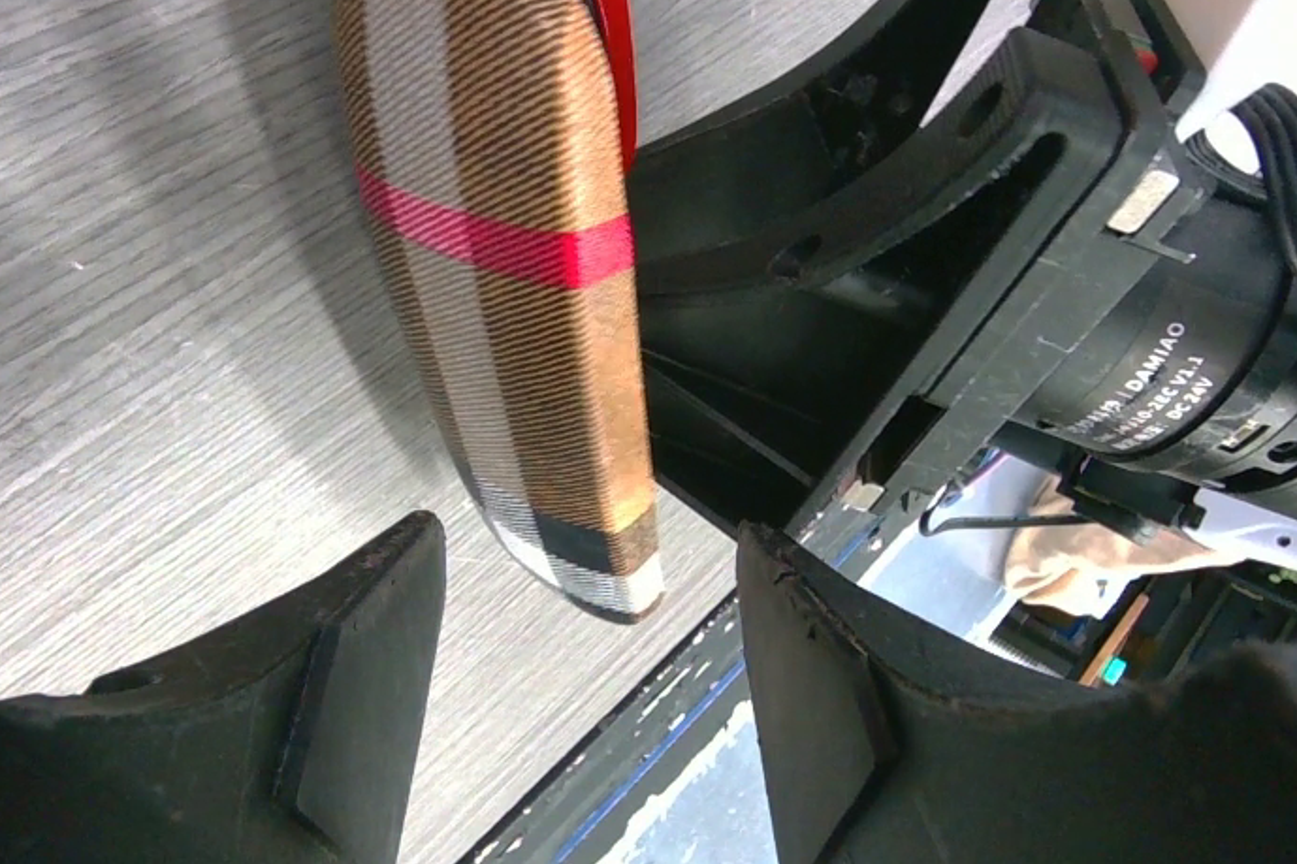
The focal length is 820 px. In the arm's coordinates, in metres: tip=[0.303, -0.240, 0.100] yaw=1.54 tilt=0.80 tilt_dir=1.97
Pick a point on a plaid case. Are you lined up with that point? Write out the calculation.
Plaid case: at (475, 76)
Spot straight below the gripper: (502, 464)
Gap right in the image ≈ -0.007 m
Gap up in the image ≈ 0.076 m
Image right, in the arm's axes = (cos(yaw), sin(yaw)) = (cos(1.54), sin(1.54)) = (0.031, 1.000)
Image up, in the arm's axes = (-sin(yaw), cos(yaw)) = (-1.000, 0.031)
Move = gap right × image right + gap up × image up = -0.007 × (0.031, 1.000) + 0.076 × (-1.000, 0.031) = (-0.076, -0.005) m
Target = tip + move = (0.303, -0.240) + (-0.076, -0.005) = (0.227, -0.245) m
Distance to move = √((-0.076)² + (-0.005)²) = 0.076 m
Lined up (within 0.02 m)? 0.076 ≥ 0.02, so no
